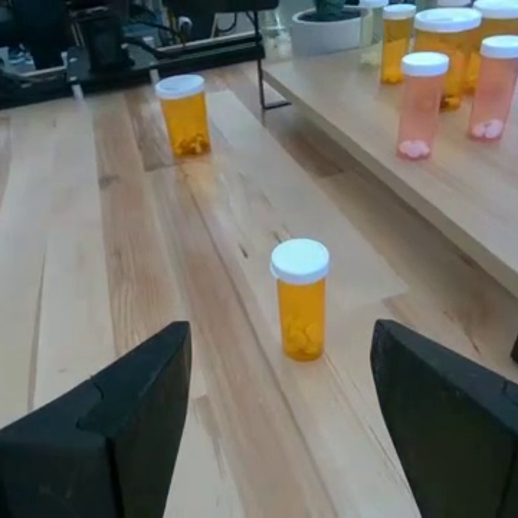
Query: What's the depth to the yellow bottle located at (300, 259)?
Result: Roughly 215 mm.
Query: Relative to my fingertips, how far to the side is the yellow bottle located at (300, 259)?
Result: Right: 16 mm.
